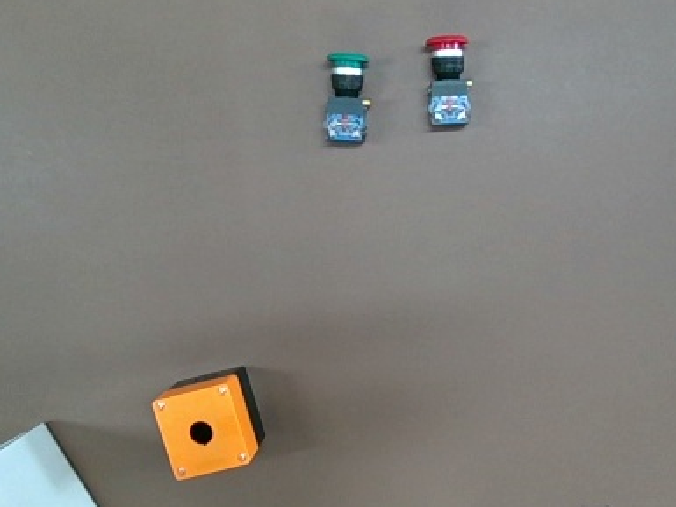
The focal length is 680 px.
As far as I can tell, the point at (306, 311) is 67.0 centimeters from the camera.
The distance from the camera to the point at (413, 418) is 66.9 centimeters.
The camera sees the point at (573, 181) at a depth of 62.4 centimeters.
The point at (583, 23) has a depth from the camera of 60.7 centimeters.
From the lens, the point at (552, 274) is about 63.6 centimeters away.
